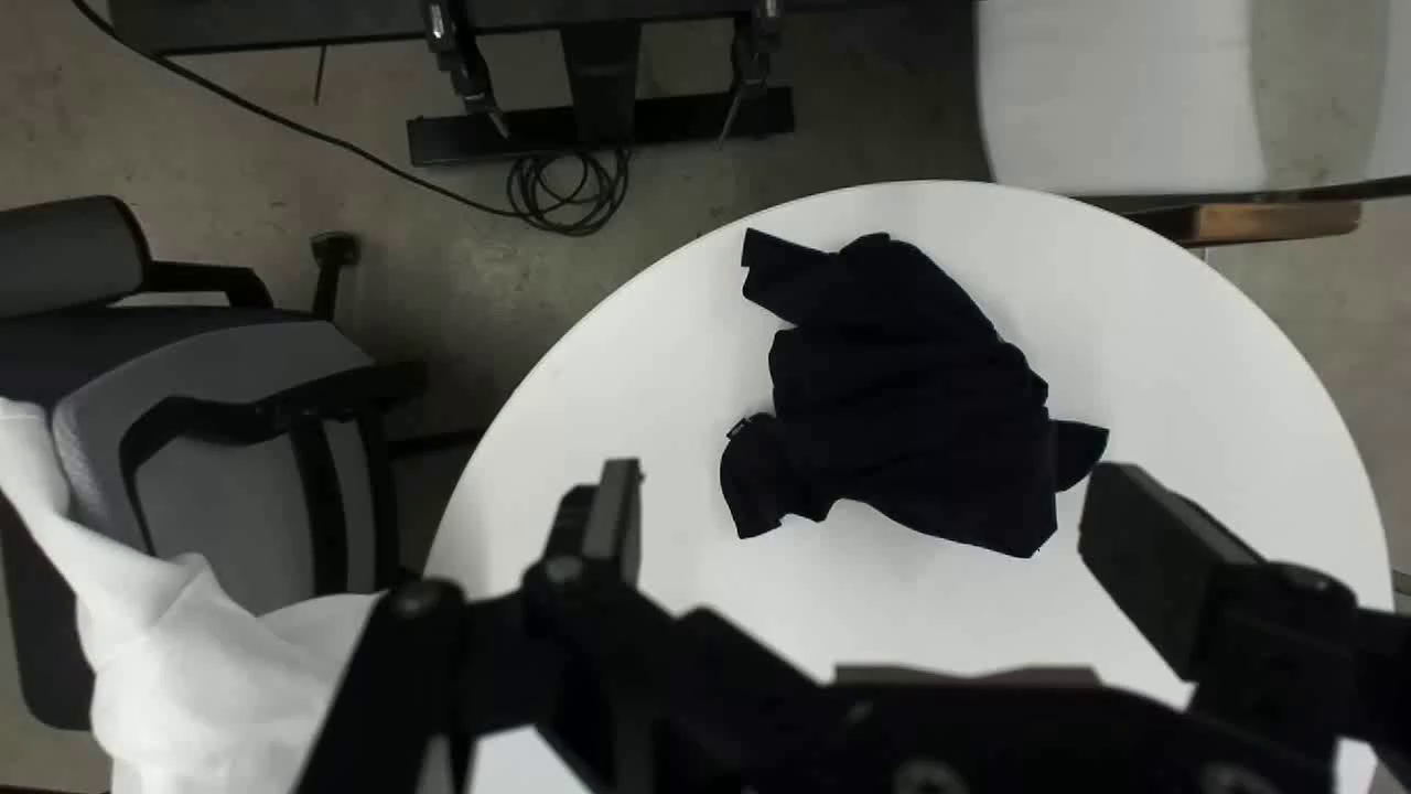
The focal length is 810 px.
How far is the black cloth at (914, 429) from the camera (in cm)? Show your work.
True size ≈ 21.6 cm
Edges: (908, 526), (927, 257)
Size in pixels = sqrt((927 - 908)^2 + (526 - 257)^2) = 270 px
Distance from the camera = focal length * true size / size in pixels = 810 * 21.6 / 270 = 64.8 cm
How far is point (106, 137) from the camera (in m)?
1.386
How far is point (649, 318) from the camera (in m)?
0.673
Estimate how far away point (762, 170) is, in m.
1.489
